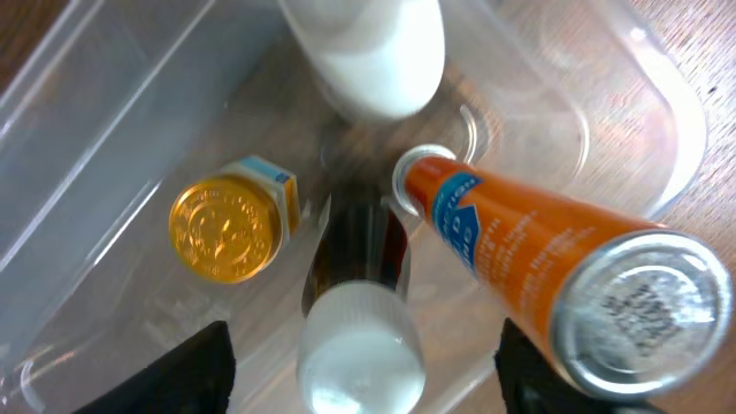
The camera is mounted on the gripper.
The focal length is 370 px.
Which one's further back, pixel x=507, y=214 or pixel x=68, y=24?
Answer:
Pixel x=68, y=24
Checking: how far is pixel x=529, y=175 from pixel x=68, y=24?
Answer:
Approx. 23.1 cm
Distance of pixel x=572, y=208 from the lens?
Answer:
Approx. 6.9 cm
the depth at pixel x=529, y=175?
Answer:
Approx. 19.1 cm
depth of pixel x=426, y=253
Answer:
Approx. 19.9 cm
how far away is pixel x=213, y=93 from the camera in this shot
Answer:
Approx. 17.8 cm
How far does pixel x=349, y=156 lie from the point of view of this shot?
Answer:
Approx. 18.6 cm
